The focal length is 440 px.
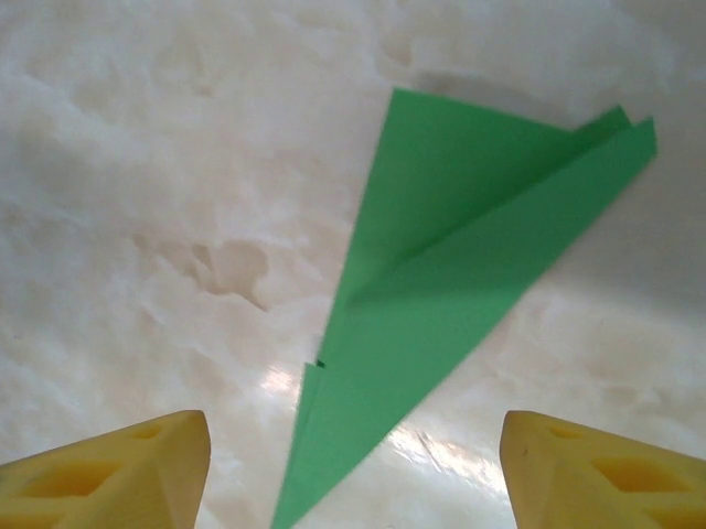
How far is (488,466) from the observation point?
15.6 cm

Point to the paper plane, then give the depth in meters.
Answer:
(442, 298), 0.139 meters

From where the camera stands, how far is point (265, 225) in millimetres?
180

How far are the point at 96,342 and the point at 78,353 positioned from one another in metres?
0.016

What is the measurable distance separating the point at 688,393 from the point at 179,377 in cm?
20.0

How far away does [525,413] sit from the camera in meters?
0.086

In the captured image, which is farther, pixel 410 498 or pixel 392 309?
pixel 410 498

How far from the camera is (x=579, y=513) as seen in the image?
64mm

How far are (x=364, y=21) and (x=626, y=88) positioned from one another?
0.296ft

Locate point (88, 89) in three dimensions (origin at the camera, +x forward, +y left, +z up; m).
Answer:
(0.209, 0.129, 0.088)

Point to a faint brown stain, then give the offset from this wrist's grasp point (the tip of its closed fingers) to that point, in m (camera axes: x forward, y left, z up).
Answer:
(226, 265), offset (0.096, 0.056, 0.037)

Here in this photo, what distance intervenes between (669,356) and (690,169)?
0.057 meters

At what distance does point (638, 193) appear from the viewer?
0.131 meters

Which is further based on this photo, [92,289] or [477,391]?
[92,289]

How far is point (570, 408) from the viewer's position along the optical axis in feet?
0.472

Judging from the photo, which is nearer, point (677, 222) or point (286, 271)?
point (677, 222)

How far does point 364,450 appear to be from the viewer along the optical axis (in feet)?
0.558

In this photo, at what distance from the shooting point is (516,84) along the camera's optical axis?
0.140m

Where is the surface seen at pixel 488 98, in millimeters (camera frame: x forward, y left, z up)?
(144, -45, 57)
